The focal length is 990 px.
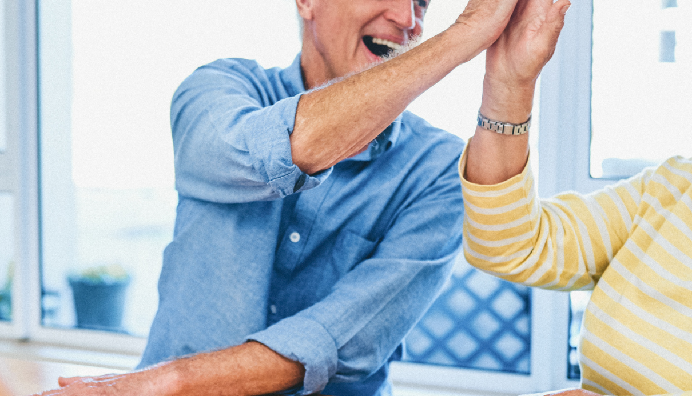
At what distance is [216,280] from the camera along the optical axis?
1715mm

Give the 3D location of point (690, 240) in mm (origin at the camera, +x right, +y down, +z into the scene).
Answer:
(494, 62, 1464)

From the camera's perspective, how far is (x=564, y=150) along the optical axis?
266 centimetres

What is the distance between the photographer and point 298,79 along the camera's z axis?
1.94 meters

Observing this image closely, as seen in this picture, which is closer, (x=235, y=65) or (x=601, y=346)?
(x=601, y=346)

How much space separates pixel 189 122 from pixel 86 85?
6.18 ft

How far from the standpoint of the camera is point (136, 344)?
311 cm

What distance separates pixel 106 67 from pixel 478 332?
74.5 inches

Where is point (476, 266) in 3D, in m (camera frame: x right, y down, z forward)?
(0.20, 0.10, 1.52)

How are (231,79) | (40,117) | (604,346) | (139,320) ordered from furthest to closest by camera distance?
(139,320) → (40,117) → (231,79) → (604,346)

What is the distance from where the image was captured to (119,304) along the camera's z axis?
340cm

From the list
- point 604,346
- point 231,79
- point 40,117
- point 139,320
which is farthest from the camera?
point 139,320

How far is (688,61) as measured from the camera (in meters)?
2.68

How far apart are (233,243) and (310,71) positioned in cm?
43

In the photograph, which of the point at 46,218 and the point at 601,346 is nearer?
the point at 601,346

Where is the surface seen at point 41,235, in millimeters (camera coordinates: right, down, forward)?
(-1006, 123, 3217)

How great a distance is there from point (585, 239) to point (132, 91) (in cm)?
232

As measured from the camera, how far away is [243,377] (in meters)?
1.41

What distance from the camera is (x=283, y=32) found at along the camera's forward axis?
3.67 m

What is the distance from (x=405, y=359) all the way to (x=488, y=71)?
6.16 ft

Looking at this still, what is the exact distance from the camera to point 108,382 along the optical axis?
4.43 ft

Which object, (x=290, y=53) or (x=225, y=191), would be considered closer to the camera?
(x=225, y=191)

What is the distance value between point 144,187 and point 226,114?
216 centimetres
